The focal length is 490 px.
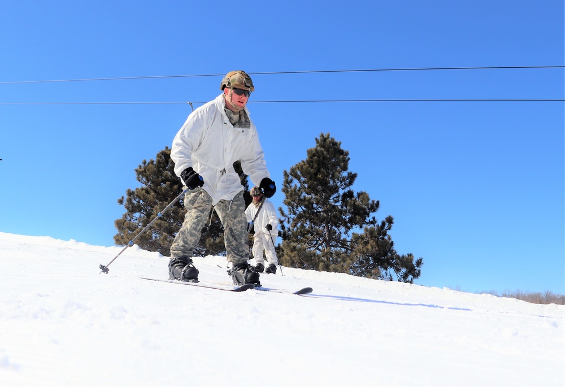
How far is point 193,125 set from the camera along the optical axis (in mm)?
4645

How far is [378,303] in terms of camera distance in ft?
12.9

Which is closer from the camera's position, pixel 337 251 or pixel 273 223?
pixel 273 223

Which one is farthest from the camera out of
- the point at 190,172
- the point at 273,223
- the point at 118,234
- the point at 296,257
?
the point at 118,234

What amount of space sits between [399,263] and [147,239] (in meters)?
10.6

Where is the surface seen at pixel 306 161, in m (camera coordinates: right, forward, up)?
(0.99, 20.19, 1.31)

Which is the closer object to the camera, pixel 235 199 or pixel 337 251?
pixel 235 199

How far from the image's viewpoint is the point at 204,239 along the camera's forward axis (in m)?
21.0

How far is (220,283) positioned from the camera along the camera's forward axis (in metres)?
4.68

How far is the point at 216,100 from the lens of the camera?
190 inches

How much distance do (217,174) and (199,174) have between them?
173 millimetres

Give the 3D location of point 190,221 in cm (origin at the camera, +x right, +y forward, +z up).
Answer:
(-88, 465, -26)

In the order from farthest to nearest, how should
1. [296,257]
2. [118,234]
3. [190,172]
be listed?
[118,234] > [296,257] > [190,172]

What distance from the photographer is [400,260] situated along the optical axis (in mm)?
18609

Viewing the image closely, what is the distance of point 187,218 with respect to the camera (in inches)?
186

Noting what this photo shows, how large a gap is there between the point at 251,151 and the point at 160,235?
1704 centimetres

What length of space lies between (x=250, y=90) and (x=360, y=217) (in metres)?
14.8

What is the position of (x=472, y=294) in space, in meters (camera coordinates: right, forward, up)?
(3.70, 9.50, -1.96)

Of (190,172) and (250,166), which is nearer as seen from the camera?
(190,172)

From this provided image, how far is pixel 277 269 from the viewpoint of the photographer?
12078mm

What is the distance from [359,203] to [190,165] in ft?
50.0

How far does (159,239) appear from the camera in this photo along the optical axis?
20.7 metres

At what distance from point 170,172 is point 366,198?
9077mm
